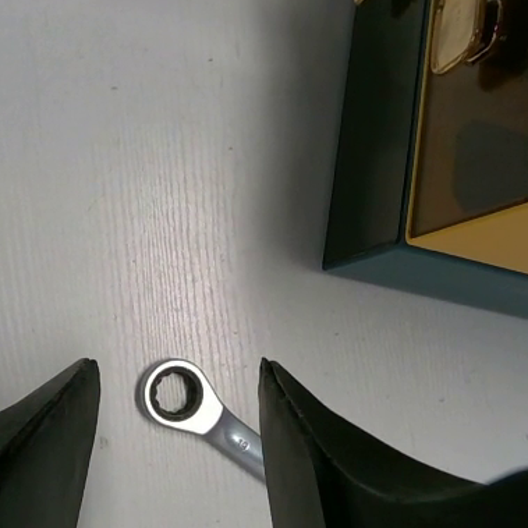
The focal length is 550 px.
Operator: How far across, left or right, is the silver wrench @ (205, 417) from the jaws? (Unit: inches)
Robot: 0.3 inches to the right
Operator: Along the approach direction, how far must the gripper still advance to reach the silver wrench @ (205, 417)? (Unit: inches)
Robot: About 2.3 inches
